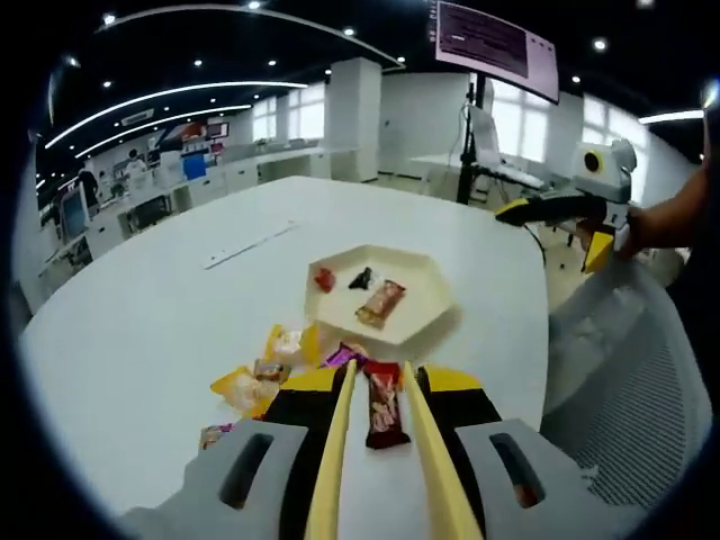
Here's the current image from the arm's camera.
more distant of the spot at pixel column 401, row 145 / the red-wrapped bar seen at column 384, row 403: spot at pixel column 401, row 145
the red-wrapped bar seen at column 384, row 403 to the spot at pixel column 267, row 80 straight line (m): 6.43
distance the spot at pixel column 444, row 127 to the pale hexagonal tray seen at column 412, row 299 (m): 4.61
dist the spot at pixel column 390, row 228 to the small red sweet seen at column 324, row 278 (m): 0.27
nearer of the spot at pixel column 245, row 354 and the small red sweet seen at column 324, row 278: spot at pixel column 245, row 354
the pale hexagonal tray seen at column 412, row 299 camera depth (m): 0.34
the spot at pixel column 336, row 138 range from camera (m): 4.15
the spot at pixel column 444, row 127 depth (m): 3.87
